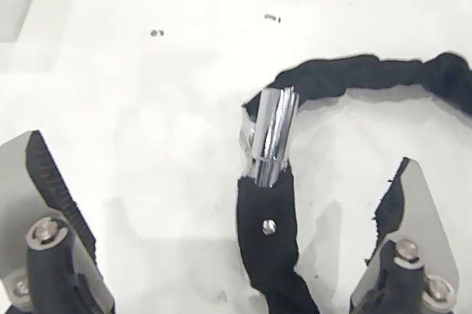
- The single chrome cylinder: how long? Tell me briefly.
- 46 mm, roughly.
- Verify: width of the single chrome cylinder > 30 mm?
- No
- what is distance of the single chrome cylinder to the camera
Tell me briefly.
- Maybe 155 mm.
